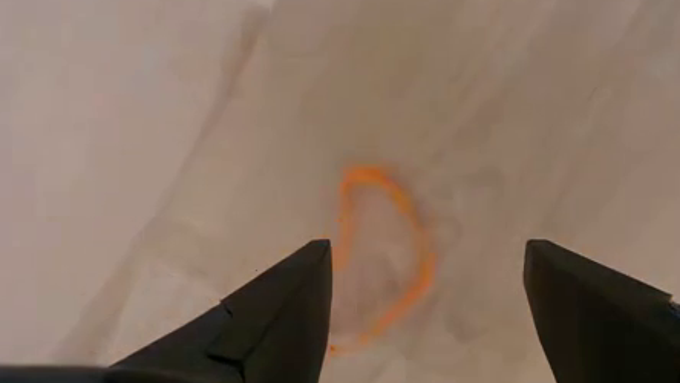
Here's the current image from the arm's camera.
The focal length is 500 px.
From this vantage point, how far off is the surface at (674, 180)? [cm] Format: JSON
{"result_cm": 15.7}
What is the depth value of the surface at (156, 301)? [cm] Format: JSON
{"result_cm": 18.3}
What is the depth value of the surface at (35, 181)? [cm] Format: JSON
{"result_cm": 17.1}
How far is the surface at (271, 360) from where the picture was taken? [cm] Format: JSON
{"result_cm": 6.9}
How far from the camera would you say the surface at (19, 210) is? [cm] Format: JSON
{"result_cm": 17.5}
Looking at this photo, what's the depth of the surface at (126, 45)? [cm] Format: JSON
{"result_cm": 15.4}
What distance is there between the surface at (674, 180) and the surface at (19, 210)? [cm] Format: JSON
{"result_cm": 22.1}
